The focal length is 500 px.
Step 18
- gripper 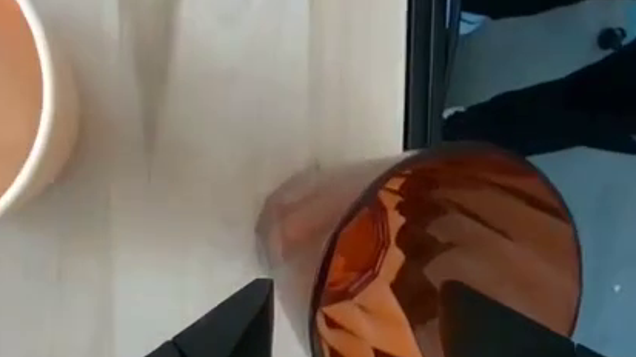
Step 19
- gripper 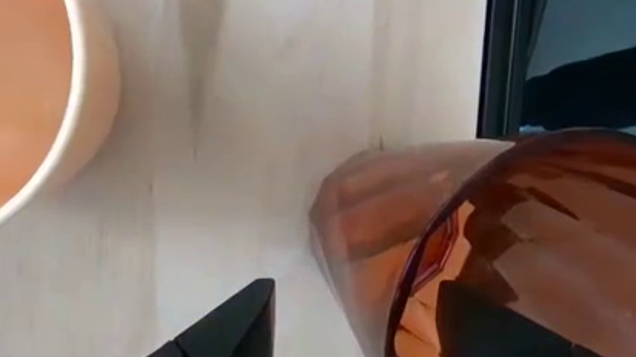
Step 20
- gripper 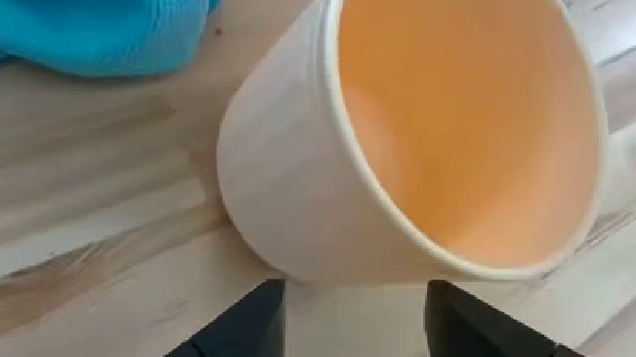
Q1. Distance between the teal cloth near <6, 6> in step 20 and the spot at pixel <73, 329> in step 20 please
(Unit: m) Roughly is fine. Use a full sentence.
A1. The 3D distance between the teal cloth near <6, 6> in step 20 and the spot at pixel <73, 329> in step 20 comes to 0.09 m.

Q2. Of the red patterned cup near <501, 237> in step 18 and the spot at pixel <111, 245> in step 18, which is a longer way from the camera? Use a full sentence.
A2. Of the pair the red patterned cup near <501, 237> in step 18 and the spot at pixel <111, 245> in step 18, the one farther out is the spot at pixel <111, 245> in step 18.

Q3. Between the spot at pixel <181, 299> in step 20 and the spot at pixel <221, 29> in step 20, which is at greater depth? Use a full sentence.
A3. Checking the spot at pixel <181, 299> in step 20 against the spot at pixel <221, 29> in step 20, the farther from the camera turns out to be the spot at pixel <221, 29> in step 20.

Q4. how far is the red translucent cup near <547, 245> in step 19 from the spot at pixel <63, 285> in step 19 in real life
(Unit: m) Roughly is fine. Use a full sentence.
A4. From the spot at pixel <63, 285> in step 19 to the red translucent cup near <547, 245> in step 19 it is 0.18 m.

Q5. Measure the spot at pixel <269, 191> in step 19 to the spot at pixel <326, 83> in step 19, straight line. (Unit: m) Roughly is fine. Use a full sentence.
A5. The real-world distance between the spot at pixel <269, 191> in step 19 and the spot at pixel <326, 83> in step 19 is approximately 0.05 m.

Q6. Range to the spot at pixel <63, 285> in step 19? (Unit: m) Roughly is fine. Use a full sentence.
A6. Seen from the camera, the spot at pixel <63, 285> in step 19 lies at a depth of 0.19 m.

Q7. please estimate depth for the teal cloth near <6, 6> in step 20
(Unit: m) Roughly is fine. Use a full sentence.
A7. The image puts the teal cloth near <6, 6> in step 20 at a depth of 0.13 m.

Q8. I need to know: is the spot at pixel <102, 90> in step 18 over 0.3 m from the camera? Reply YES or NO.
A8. NO

